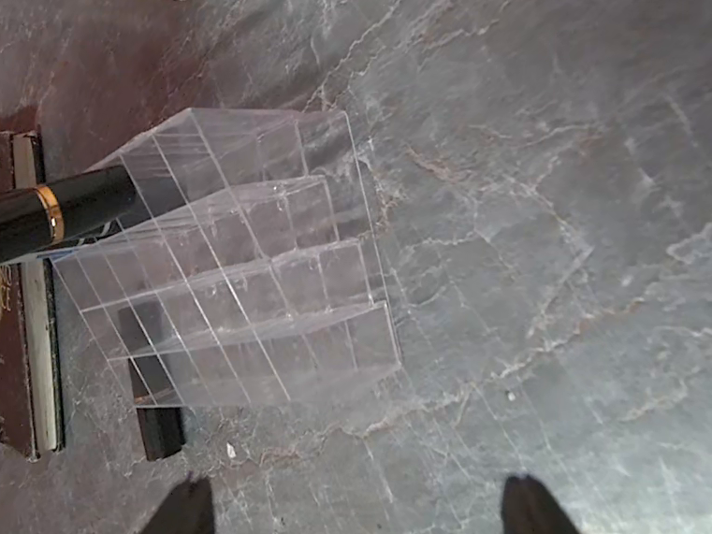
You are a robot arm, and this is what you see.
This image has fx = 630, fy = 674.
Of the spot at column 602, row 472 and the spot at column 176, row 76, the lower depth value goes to the spot at column 602, row 472.
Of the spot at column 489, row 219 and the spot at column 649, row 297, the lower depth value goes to the spot at column 649, row 297.
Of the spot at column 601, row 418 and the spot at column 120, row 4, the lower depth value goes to the spot at column 601, row 418.
